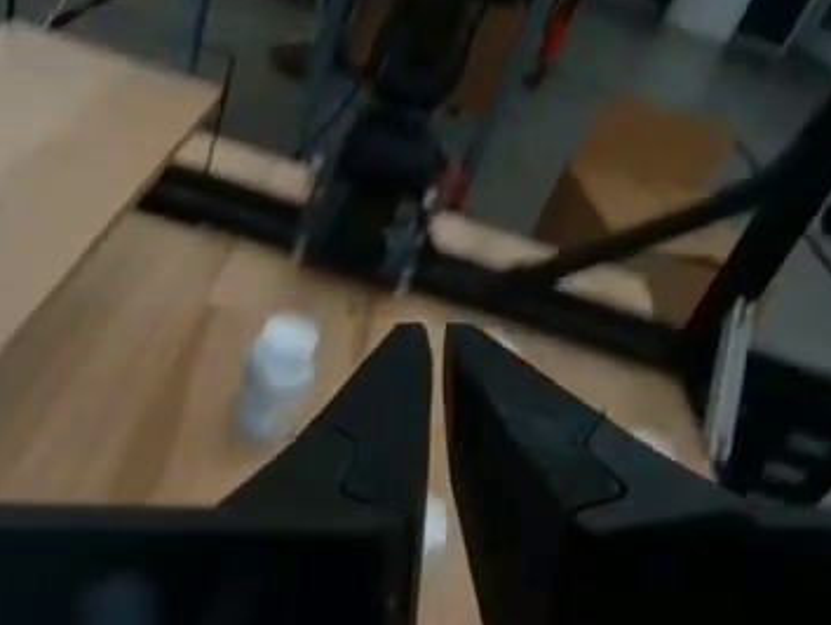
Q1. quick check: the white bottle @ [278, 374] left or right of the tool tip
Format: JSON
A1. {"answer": "left"}

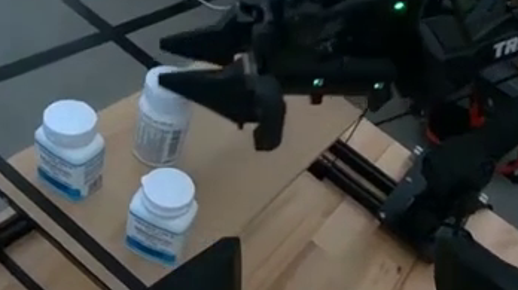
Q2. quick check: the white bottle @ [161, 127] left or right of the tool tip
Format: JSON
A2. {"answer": "left"}

